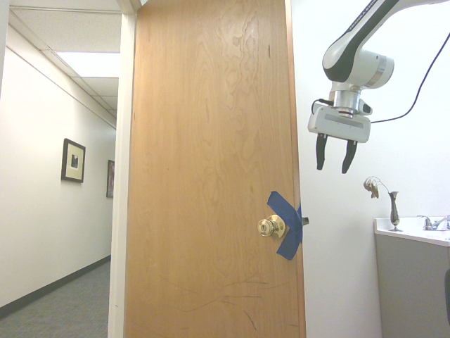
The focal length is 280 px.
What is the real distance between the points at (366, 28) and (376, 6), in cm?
4.4
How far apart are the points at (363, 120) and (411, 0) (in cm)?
31.9
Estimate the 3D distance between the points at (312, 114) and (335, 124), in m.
0.07
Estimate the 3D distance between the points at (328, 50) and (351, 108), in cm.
17.3
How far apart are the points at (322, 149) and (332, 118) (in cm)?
9.1
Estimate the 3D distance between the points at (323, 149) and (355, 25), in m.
0.31
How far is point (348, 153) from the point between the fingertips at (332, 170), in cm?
6.7
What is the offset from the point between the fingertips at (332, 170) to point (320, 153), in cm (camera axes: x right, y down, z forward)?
-4.4, -4.8, -2.1
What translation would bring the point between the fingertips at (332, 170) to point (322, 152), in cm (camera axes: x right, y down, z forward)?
-4.0, -4.9, -2.6
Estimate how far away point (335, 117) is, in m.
0.77
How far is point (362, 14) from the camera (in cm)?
61.4
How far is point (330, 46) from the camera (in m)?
0.68
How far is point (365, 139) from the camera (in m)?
0.80
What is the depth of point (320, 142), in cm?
77.0
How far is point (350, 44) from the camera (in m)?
0.63
